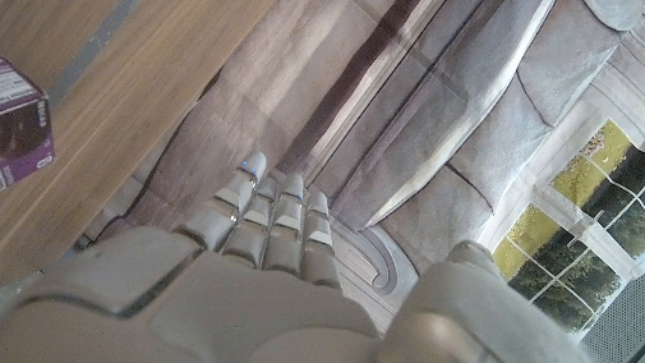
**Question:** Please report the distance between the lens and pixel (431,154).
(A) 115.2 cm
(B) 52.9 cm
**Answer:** B

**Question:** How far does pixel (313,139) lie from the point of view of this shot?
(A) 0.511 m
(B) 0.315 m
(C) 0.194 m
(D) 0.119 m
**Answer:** A

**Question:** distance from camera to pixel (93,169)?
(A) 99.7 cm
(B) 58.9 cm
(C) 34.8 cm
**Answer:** C

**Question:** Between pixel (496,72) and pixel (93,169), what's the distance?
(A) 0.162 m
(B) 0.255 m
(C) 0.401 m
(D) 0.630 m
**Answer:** D

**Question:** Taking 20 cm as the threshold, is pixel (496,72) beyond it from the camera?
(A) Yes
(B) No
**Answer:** A

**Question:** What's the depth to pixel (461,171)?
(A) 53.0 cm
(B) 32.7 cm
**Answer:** A

